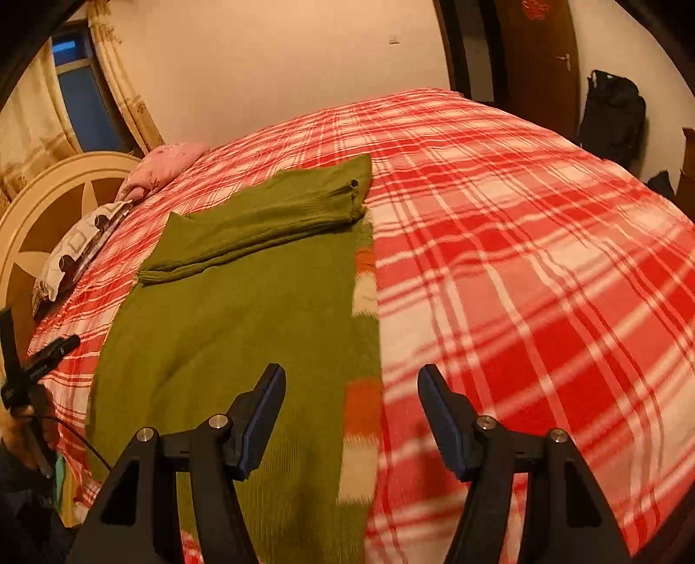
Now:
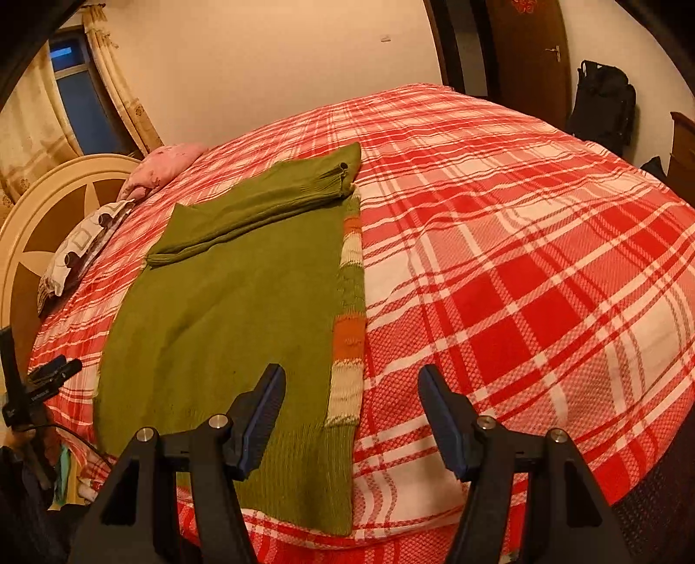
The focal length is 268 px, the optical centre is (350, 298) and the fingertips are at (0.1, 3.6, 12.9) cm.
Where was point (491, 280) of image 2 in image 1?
[525, 348]
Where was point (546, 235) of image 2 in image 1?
[585, 291]
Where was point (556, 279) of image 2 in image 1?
[594, 349]
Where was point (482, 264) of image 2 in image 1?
[516, 326]
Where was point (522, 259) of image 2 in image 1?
[559, 322]
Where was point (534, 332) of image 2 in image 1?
[567, 417]
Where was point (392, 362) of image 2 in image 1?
[411, 441]
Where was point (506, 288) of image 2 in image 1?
[541, 358]
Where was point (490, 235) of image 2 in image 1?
[523, 286]
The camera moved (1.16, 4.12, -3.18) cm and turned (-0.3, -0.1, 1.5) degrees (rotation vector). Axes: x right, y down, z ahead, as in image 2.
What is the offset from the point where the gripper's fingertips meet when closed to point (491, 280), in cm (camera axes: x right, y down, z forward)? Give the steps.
In image 1: (525, 348)
Lens distortion: too large to triangulate
Estimated depth ≈ 17.6 cm
Right of the camera ≈ 10.2 cm
Down from the camera ≈ -1.3 cm
Offset = (right, down, depth) - fingertips = (10.2, -1.3, 17.6) - (0.1, 3.6, 12.9) = (10.1, -4.9, 4.7) cm
If I closed now, would that point be between the fingertips? no
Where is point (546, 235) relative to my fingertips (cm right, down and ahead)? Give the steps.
In image 1: (585, 291)
Lens distortion: too large to triangulate
Estimated depth ≈ 17.3 cm
Right of the camera ≈ 16.2 cm
Down from the camera ≈ -5.2 cm
Offset = (right, down, depth) - fingertips = (16.2, -5.2, 17.3) - (0.1, 3.6, 12.9) = (16.1, -8.8, 4.4) cm
If I closed now, would that point be between the fingertips? no
